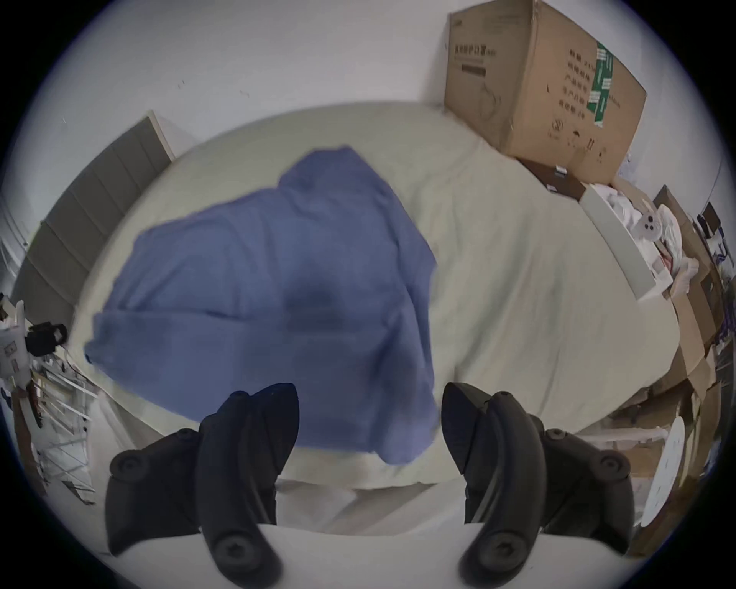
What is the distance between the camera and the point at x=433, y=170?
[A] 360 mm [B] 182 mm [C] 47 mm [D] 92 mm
[A] 360 mm
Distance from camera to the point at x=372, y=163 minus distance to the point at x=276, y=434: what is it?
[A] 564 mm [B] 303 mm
[B] 303 mm
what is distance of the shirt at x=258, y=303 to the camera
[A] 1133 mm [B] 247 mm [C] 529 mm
[B] 247 mm
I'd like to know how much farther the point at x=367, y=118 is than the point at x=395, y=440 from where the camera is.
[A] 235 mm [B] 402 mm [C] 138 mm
[B] 402 mm
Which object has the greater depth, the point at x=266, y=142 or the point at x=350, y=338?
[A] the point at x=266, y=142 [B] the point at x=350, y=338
[A] the point at x=266, y=142
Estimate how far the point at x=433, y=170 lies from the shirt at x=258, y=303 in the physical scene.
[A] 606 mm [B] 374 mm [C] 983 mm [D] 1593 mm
[B] 374 mm
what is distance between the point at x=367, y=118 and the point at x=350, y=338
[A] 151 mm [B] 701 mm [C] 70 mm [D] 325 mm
[B] 701 mm
